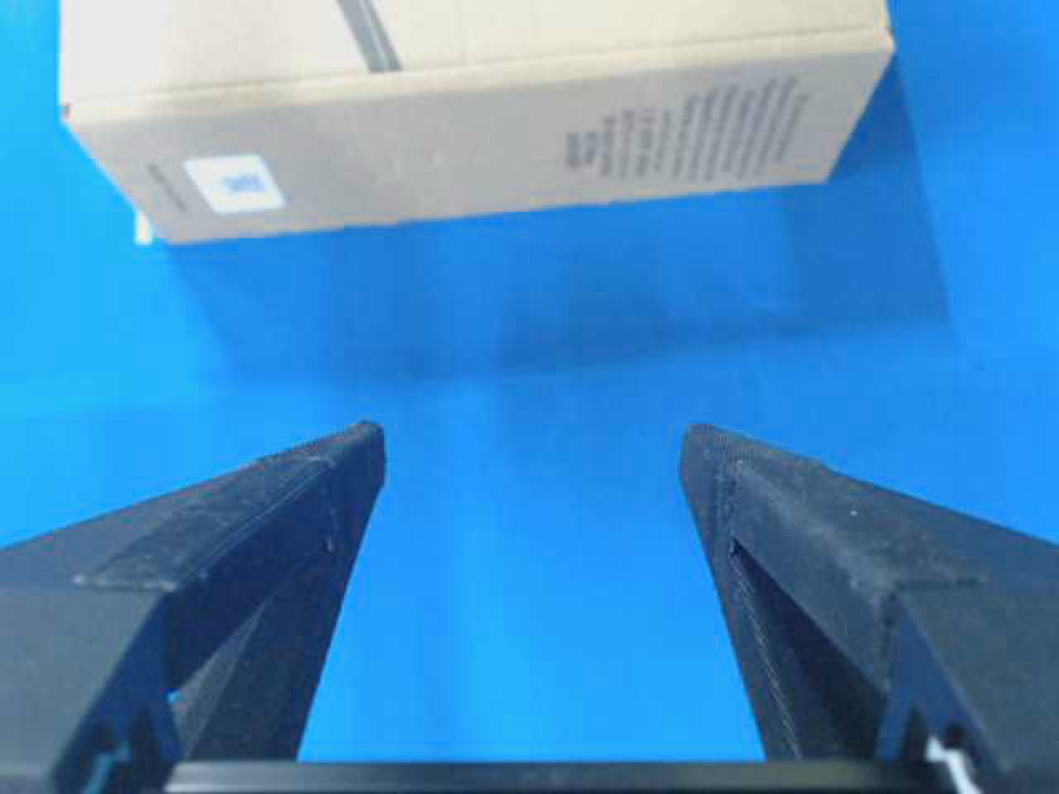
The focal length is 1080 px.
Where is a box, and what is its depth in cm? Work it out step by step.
Location: (482, 116)
Edge pixels: (68, 122), (856, 122)
Apparent size = 856 - 68 = 788 px
Real size ≈ 20.9 cm
Depth = focal length × real size / apparent size = 1080 × 20.9 / 788 = 28.6 cm
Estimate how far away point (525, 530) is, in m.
0.305
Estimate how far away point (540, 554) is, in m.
0.303
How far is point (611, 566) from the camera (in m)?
0.301
